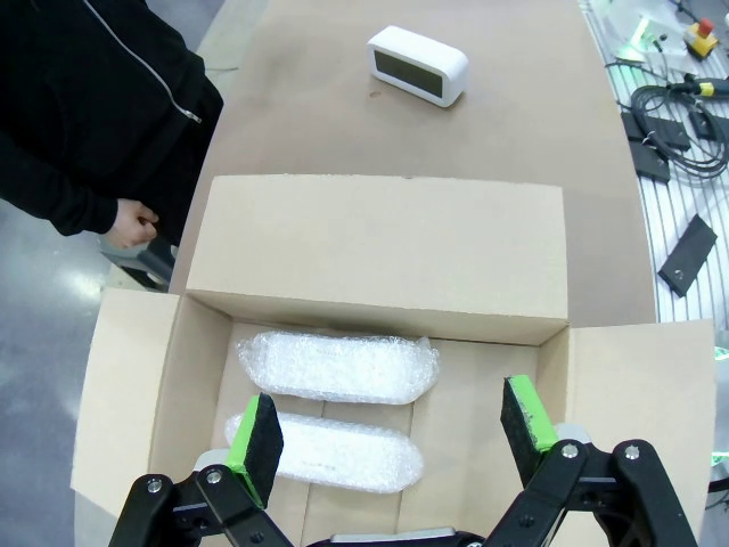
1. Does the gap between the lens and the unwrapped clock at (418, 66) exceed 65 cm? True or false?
false
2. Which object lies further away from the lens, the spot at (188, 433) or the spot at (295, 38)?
the spot at (295, 38)
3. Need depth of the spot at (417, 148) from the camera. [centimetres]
~50.3 cm
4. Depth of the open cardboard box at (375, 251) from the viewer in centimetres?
~34.7 cm
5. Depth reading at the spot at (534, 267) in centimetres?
~32.1 cm
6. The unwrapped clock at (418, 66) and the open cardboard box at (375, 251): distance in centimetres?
~28.2 cm
